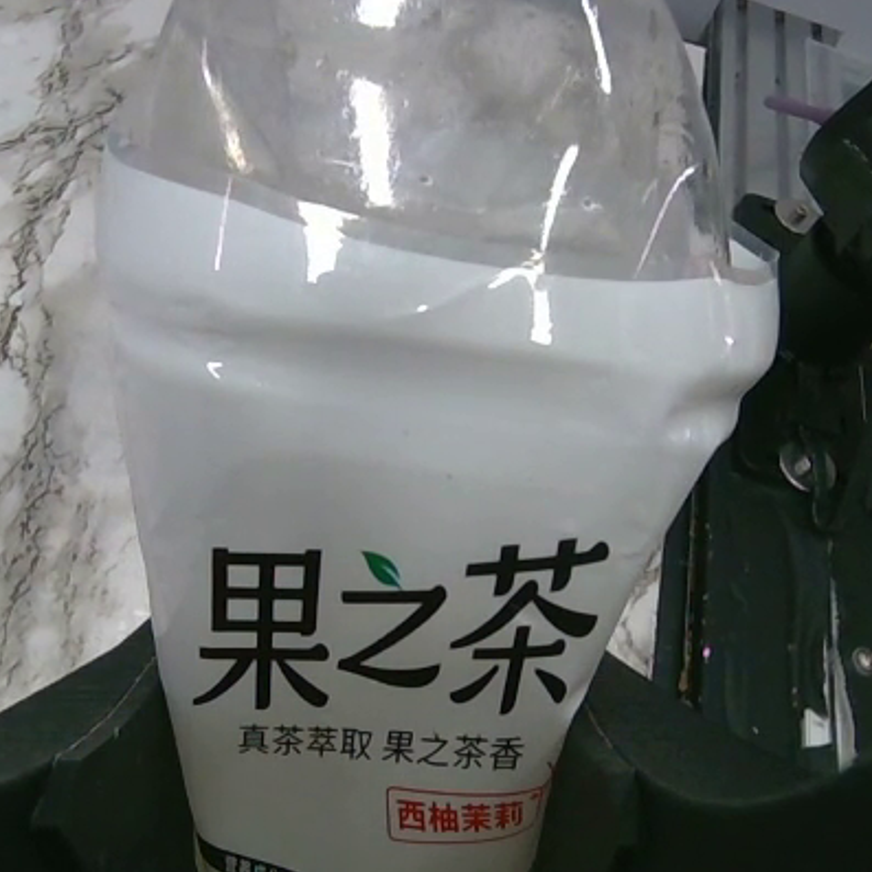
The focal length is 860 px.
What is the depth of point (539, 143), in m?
0.079
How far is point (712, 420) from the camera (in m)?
0.081
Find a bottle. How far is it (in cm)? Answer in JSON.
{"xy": [444, 337], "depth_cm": 7.2}
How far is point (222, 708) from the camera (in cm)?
9.0
